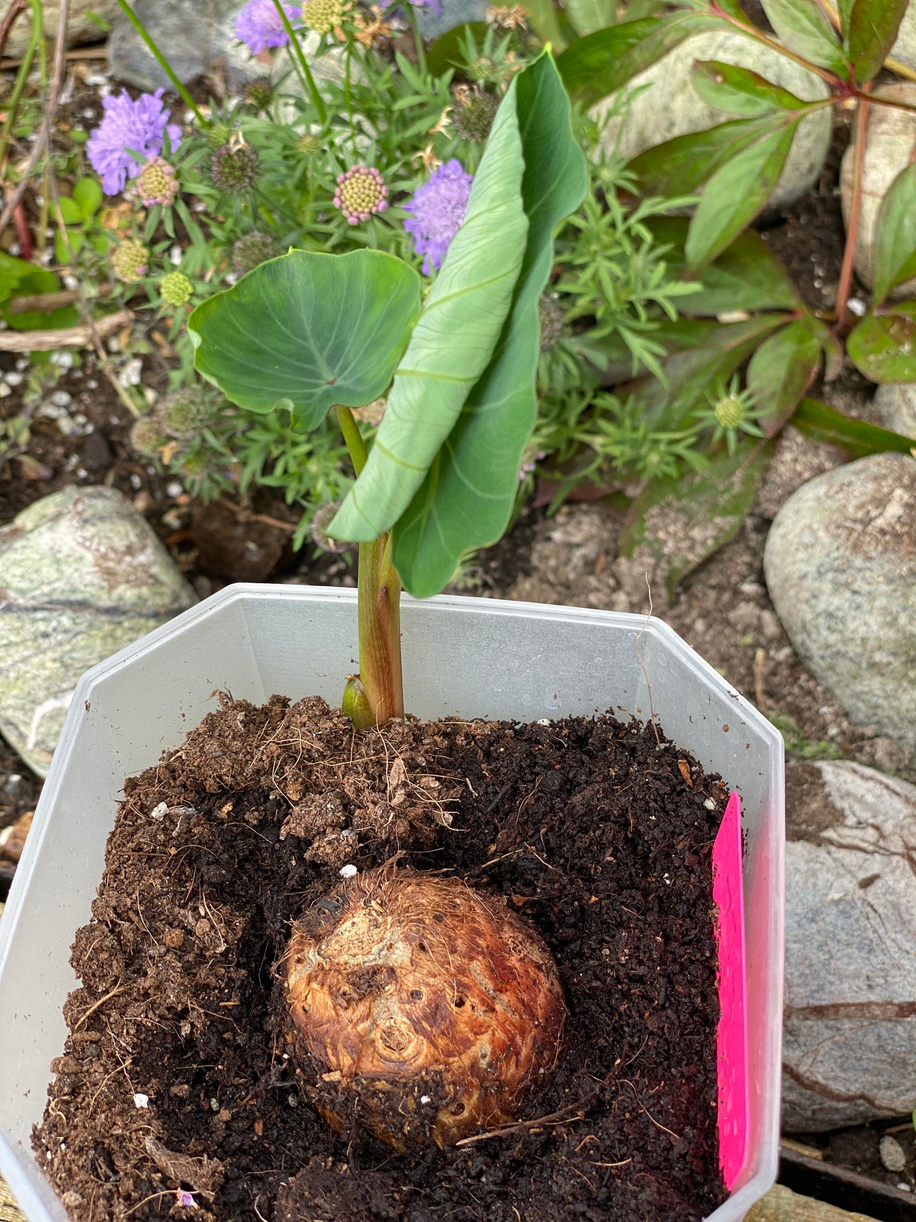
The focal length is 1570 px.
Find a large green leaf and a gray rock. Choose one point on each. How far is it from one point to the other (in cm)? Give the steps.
Large green leaf: pixel (511, 374), depth ≈ 29.4 cm
Gray rock: pixel (696, 115), depth ≈ 54.6 cm
Gap in the image plane ≈ 14.7 cm
Depth gap = 54.6 - 29.4 = 25.2 cm
Straight-line distance = √(gap in the image plane² + depth gap²) = √(14.7² + 25.2²) = 29.2 cm
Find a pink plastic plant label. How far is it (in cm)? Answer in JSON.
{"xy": [731, 995], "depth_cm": 33.0}
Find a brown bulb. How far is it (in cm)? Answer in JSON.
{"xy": [420, 1008], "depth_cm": 32.6}
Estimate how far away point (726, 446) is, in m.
0.541
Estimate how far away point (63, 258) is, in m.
0.608
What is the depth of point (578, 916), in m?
0.359
